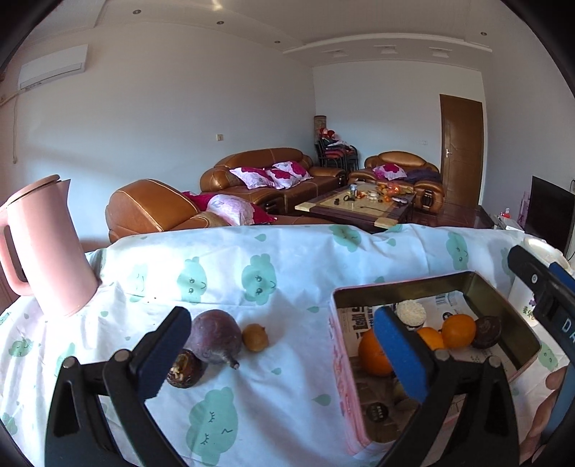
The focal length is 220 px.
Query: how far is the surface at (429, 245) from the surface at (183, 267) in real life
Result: 34cm.
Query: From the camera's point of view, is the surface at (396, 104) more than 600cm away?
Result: No.
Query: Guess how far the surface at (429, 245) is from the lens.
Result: 25cm.
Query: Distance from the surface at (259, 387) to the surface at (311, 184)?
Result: 278cm.
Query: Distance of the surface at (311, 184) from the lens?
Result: 275cm.
